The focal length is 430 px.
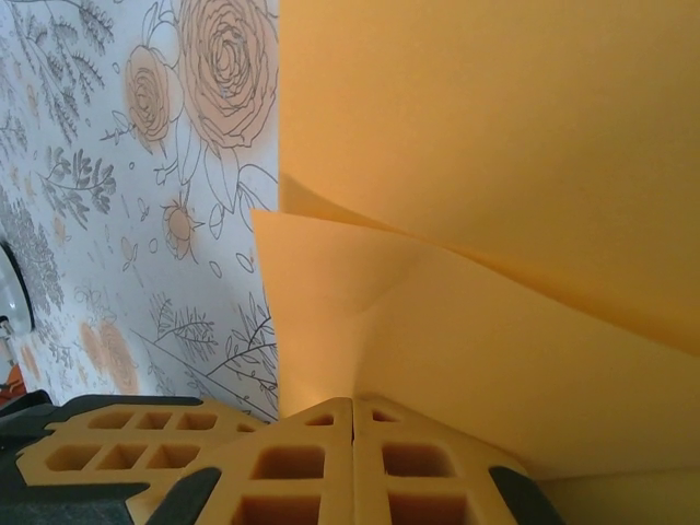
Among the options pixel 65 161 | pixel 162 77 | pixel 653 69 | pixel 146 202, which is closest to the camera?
pixel 653 69

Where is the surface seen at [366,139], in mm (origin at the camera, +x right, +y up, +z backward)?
(3, 21, -74)

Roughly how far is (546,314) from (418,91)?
3.8 centimetres

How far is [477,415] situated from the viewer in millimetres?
73

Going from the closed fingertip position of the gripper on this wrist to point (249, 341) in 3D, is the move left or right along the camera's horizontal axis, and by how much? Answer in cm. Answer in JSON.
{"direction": "left", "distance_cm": 2.9}

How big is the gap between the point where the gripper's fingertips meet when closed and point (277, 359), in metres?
0.03

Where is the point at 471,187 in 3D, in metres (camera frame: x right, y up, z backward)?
(0.018, 0.011, -0.063)

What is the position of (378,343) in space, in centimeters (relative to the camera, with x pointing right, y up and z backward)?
(0.5, -1.6, -8.4)

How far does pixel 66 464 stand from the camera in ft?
0.34

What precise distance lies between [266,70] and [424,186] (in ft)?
0.14

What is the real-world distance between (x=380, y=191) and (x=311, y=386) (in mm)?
53

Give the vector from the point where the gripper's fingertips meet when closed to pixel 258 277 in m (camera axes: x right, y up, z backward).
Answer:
(-0.024, 0.030, -0.015)

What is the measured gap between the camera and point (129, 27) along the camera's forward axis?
0.12 m

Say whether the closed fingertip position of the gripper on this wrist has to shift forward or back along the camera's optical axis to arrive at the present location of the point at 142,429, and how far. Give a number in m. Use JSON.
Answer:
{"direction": "forward", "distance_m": 0.025}

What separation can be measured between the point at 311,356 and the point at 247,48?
68 mm

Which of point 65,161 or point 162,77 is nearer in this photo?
point 162,77

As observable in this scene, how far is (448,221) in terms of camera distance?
0.07m

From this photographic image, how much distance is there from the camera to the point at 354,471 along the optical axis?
6.5 cm

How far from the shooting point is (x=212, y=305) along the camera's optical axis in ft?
0.42

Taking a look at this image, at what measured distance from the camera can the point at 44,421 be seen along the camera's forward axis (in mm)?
117

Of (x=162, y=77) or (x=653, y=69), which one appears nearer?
(x=653, y=69)

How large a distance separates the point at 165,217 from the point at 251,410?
66mm

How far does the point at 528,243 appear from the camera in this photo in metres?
0.06

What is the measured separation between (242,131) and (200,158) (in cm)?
2.1

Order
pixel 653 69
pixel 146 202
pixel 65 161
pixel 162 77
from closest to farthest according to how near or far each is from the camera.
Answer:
pixel 653 69
pixel 162 77
pixel 146 202
pixel 65 161

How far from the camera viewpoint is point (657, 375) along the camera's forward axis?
0.177ft
